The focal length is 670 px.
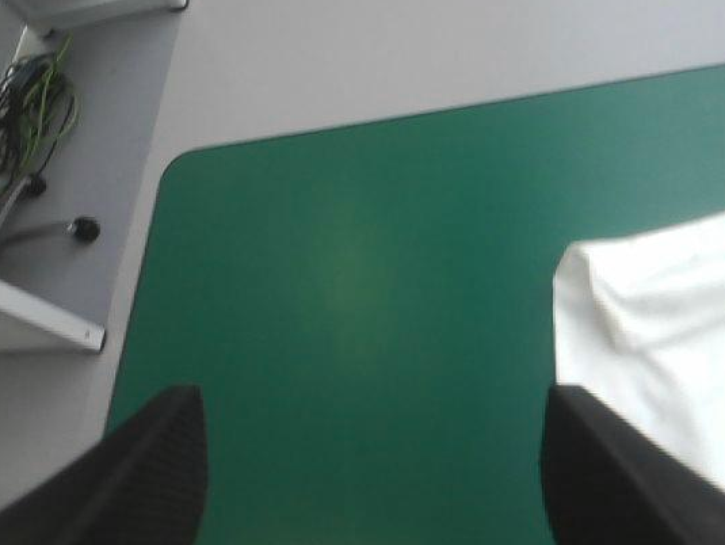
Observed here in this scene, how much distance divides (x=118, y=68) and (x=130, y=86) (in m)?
0.11

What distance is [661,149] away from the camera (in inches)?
16.89

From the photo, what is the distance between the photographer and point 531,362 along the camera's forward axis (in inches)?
15.96

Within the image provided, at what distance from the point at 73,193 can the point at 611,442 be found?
210.1 cm

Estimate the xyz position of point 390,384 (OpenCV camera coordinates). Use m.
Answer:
(0.018, 0.072, 0.432)

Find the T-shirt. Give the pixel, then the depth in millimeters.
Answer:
(702, 357), 371 millimeters

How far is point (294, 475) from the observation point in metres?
0.43

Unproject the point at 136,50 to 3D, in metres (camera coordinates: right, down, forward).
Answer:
(-0.734, -0.721, 2.182)

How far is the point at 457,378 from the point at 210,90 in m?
1.66

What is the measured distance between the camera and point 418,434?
413 mm

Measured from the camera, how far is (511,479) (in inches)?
15.18

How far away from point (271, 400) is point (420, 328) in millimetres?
114

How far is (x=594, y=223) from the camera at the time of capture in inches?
16.78

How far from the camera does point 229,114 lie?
71.37 inches

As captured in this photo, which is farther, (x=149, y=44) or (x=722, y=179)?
(x=149, y=44)

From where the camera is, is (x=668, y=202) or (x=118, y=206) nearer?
(x=668, y=202)

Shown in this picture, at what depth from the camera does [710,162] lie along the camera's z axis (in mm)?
414

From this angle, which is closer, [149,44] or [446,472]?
[446,472]
